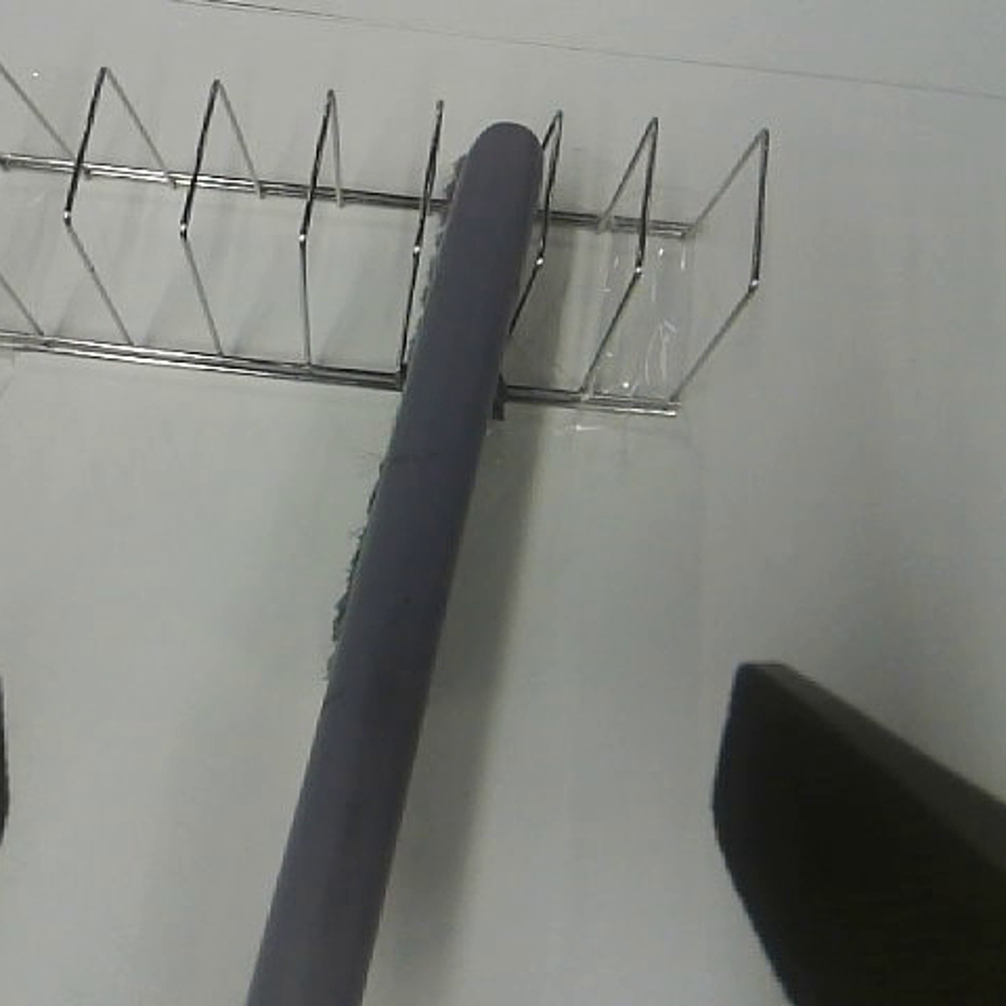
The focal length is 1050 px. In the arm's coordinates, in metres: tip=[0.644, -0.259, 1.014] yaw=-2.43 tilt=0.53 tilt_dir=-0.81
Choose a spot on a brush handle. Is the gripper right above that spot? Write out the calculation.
Brush handle: at (416, 569)
Going straight down, the gripper lands at: (366, 681)
Gap right in the picture ≈ 0.013 m
Gap up in the picture ≈ 0.031 m
Picture right, in the arm's axes = (cos(yaw), sin(yaw)) = (cos(-2.43), sin(-2.43)) = (-0.757, -0.653)
Picture up, in the arm's axes = (-sin(yaw), cos(yaw)) = (0.653, -0.757)
Move = gap right · picture right + gap up · picture up = 0.013 · (-0.757, -0.653) + 0.031 · (0.653, -0.757) = (0.010, -0.032) m
Target = tip + move = (0.644, -0.259) + (0.010, -0.032) = (0.654, -0.291) m
Length of the move = √(0.010² + (-0.032)²) = 0.034 m
Lined up (within 0.02 m)? 0.034 ≥ 0.02, so no
